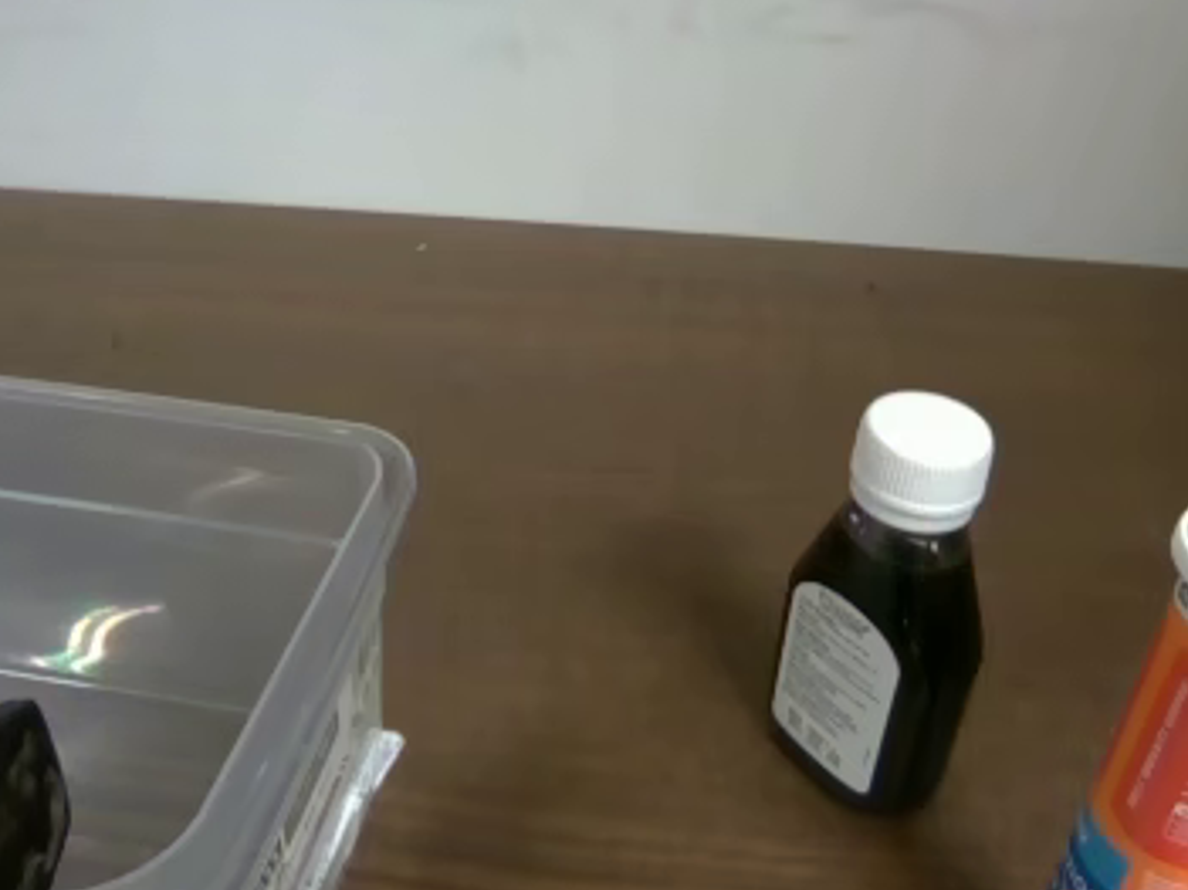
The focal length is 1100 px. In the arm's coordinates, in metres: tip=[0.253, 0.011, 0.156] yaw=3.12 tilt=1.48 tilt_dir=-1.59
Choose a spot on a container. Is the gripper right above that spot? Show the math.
Container: at (340, 614)
Where the gripper would land: below the picture
Gap right in the picture ≈ -0.046 m
Gap up in the picture ≈ 0.096 m
Picture right, in the arm's axes = (cos(yaw), sin(yaw)) = (cos(3.12), sin(3.12)) = (-1.000, 0.022)
Picture up, in the arm's axes = (-sin(yaw), cos(yaw)) = (-0.022, -1.000)
Move = gap right × picture right + gap up × picture up = -0.046 × (-1.000, 0.022) + 0.096 × (-0.022, -1.000) = (0.044, -0.097) m
Target = tip + move = (0.253, 0.011) + (0.044, -0.097) = (0.297, -0.086) m
Length of the move = √(0.044² + (-0.097)²) = 0.107 m
Lined up (within 0.02 m)? 0.107 ≥ 0.02, so no
